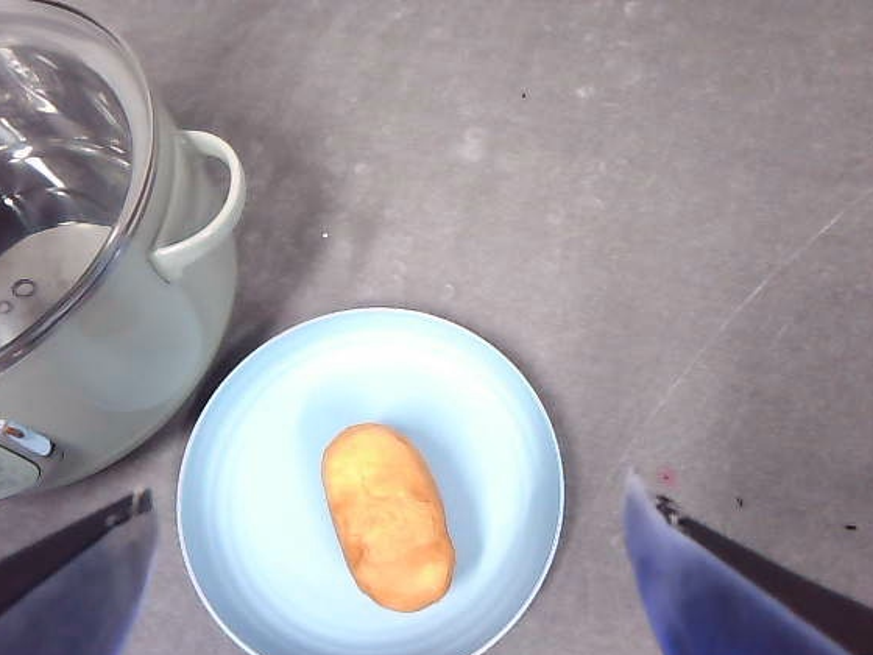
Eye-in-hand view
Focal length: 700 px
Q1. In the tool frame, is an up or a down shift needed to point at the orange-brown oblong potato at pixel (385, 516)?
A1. Down

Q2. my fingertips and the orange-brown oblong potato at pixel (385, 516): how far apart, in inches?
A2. 7.5 in

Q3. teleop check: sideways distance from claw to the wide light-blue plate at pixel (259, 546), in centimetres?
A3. Left by 7.1 cm

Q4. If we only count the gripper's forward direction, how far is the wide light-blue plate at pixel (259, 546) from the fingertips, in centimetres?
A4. 19.8 cm

